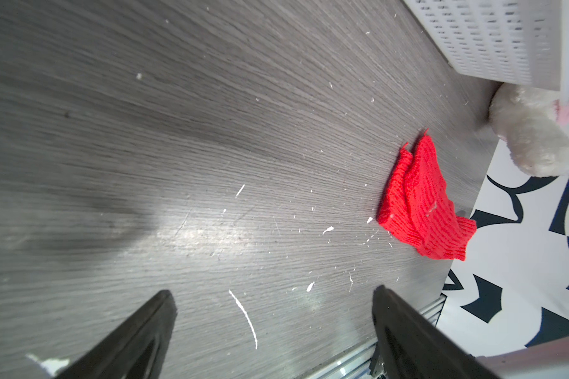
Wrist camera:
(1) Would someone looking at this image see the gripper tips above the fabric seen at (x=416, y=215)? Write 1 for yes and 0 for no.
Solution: 0
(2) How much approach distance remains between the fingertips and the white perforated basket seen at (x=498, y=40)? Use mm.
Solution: 176 mm
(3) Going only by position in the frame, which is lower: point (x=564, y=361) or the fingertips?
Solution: Point (x=564, y=361)
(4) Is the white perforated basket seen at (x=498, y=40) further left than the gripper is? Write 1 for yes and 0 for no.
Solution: 0
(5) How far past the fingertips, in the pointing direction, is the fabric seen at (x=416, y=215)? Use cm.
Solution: 18.6 cm
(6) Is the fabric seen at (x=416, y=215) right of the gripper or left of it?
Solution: Right
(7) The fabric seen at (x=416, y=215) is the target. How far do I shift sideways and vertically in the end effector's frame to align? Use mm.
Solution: 207 mm right, 84 mm down
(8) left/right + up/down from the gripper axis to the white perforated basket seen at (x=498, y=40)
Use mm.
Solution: 219 mm right, 111 mm up
